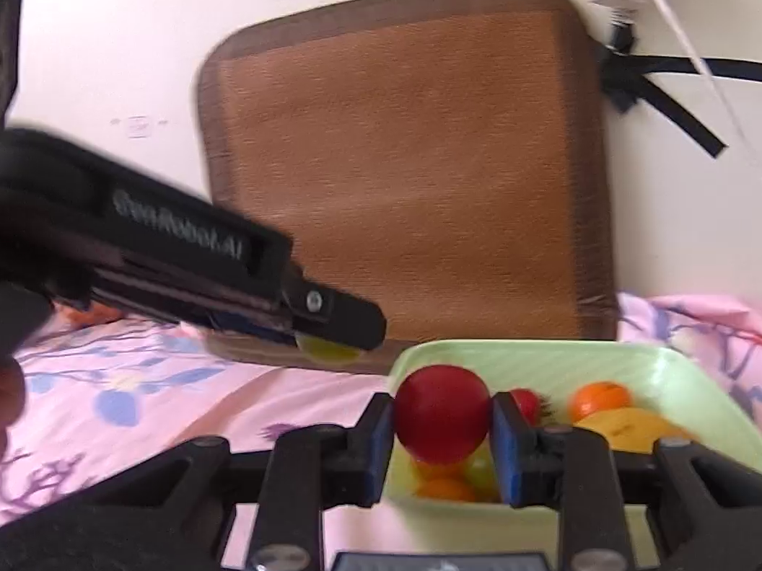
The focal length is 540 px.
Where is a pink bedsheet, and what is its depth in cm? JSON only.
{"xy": [117, 393], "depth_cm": 35.3}
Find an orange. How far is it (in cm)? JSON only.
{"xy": [602, 396], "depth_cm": 29.6}
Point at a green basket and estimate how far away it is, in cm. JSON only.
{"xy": [666, 383], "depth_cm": 30.0}
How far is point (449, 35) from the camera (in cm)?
43.4
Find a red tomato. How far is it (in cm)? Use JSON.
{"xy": [441, 402], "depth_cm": 12.8}
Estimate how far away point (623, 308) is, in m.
0.459
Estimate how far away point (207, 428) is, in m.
0.309
